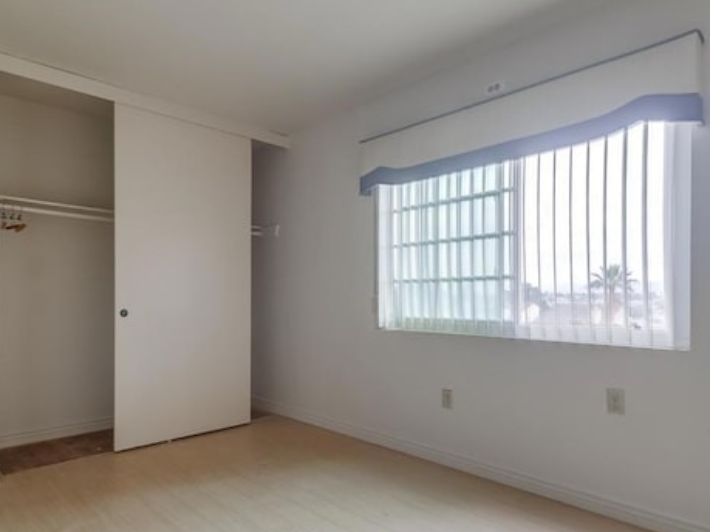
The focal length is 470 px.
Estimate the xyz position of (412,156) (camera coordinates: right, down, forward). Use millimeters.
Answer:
(378, -745, 3313)

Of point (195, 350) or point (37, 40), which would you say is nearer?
point (37, 40)

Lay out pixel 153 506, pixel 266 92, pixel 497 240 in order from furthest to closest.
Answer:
pixel 266 92
pixel 497 240
pixel 153 506

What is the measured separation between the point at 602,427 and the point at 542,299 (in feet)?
2.35

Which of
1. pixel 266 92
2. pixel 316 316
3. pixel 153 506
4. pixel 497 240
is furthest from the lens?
pixel 316 316

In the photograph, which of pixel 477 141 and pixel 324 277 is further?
pixel 324 277

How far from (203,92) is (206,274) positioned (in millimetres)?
1410

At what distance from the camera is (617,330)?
2.47 m

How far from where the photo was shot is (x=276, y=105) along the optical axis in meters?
3.71

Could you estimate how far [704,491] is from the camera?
2244 mm

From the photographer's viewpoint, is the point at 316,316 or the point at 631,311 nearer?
the point at 631,311

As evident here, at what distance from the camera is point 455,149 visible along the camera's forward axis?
10.1ft

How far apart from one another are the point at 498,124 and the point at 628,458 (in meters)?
1.91

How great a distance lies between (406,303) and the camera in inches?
134

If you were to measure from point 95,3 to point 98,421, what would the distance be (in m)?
3.09

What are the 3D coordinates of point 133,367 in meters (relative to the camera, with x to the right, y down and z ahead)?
(-1.64, 0.75, 3.27)

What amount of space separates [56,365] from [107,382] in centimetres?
45

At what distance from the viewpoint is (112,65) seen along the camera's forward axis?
2.95 m

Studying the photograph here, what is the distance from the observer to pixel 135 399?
3.26 meters

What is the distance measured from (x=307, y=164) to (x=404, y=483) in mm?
2733

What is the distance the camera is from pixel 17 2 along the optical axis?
89.4 inches

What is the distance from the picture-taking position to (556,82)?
2.70 meters

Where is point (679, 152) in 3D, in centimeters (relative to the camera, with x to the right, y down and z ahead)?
(149, -52, 237)
